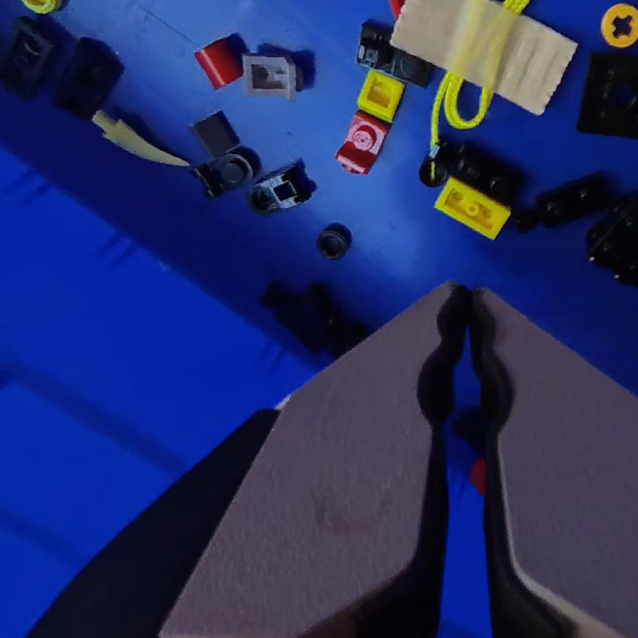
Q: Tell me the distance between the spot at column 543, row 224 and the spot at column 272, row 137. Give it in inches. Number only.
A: 2.6
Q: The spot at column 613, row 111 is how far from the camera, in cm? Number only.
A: 12.6
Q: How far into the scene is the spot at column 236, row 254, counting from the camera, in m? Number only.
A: 0.178
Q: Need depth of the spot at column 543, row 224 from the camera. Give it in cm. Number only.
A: 14.8
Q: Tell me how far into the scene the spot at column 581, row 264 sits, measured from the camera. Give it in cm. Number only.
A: 15.0
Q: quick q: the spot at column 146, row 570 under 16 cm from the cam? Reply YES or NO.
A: YES
